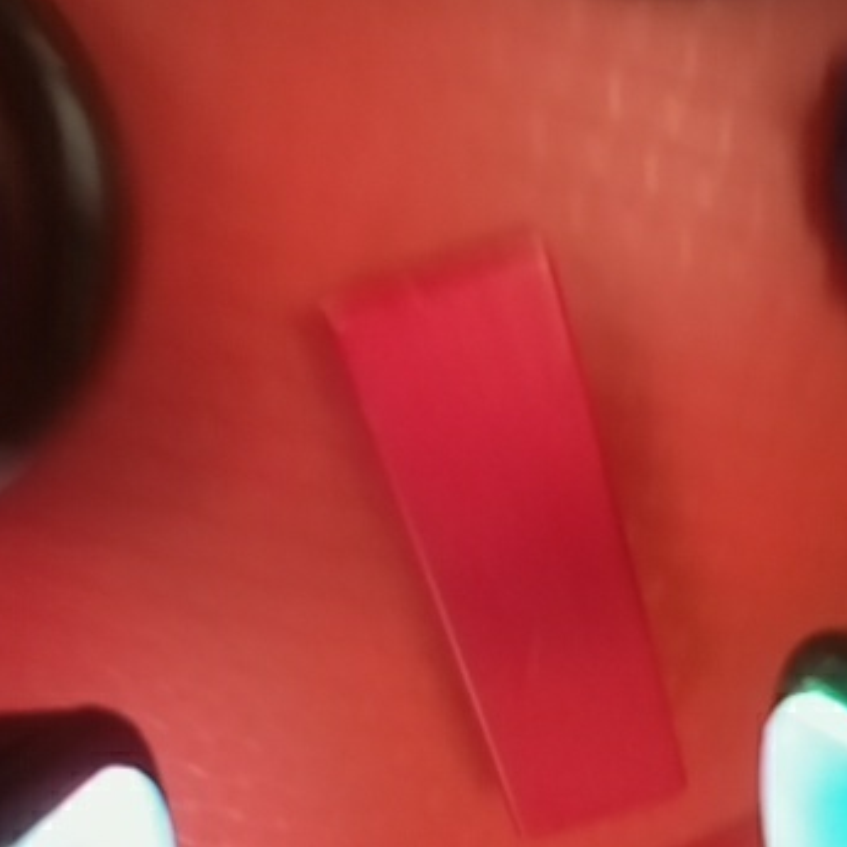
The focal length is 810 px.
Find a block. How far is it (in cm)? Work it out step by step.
Position in the image: (510, 529)
Endpoints: (422, 571), (615, 509)
Size in pixels = sqrt((615 - 422)^2 + (571 - 509)^2) = 203 px
True size: about 3.1 cm
Depth = focal length * true size / size in pixels = 810 * 3.1 / 203 = 12.4 cm
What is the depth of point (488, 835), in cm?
14.9
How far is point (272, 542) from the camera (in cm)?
12.8
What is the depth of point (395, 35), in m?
0.11
